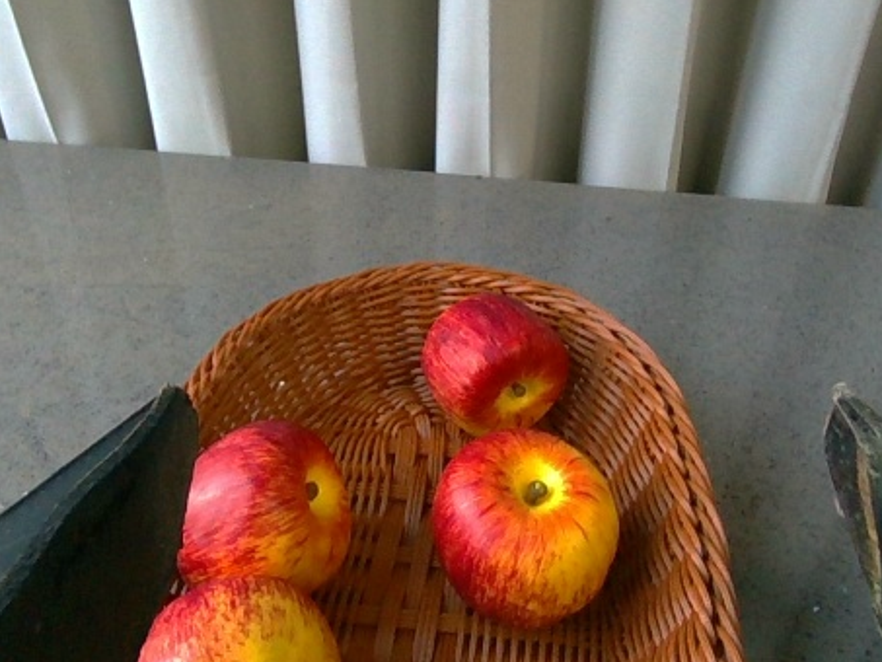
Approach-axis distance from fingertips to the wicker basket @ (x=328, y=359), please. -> 26.5 centimetres
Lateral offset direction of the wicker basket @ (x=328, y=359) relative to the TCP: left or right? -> left
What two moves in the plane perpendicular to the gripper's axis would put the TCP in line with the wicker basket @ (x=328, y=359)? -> 6.6 centimetres left and 19.7 centimetres down
